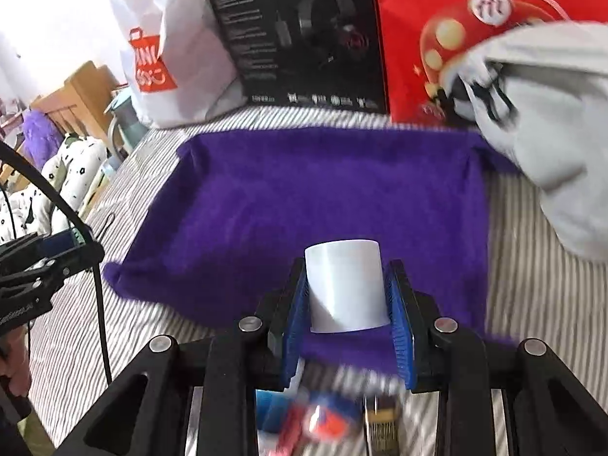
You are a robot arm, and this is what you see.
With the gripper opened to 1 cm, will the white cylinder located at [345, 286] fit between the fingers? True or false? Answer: False.
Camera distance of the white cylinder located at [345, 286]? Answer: Roughly 102 mm from the viewpoint.
